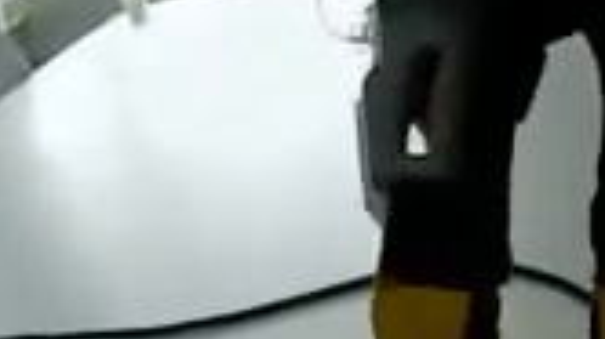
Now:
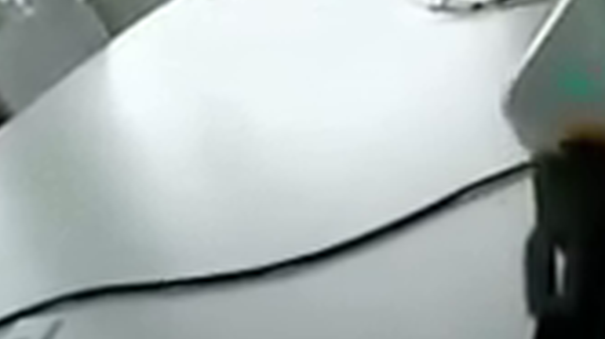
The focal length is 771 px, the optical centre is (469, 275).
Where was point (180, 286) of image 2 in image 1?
[88, 338]
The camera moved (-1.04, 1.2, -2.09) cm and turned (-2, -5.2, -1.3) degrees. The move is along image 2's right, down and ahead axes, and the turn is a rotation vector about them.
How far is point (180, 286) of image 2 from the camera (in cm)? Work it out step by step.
Match in image 1: (88, 338)
Lens distortion: too large to triangulate
Depth by eye ~ 58.7 cm
